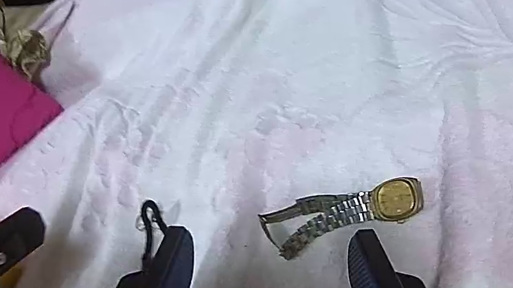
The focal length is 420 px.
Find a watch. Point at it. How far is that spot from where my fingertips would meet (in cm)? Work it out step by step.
Where the fingertips would meet: at (270, 242), depth ≈ 12.9 cm
Watch: at (346, 204), depth ≈ 24.0 cm
Ahead = object depth - fingertip depth = 24.0 - 12.9 = 11.1 cm
Right of the fingertips ≈ 4.5 cm
Down from the fingertips ≈ 0.9 cm
Total distance = sqrt(ahead^2 + right^2 + down^2) = sqrt(11.1^2 + 4.5^2 + 0.9^2) = 12.0 cm
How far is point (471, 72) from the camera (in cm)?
27.6
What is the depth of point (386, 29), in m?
0.36
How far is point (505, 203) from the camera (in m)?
0.20
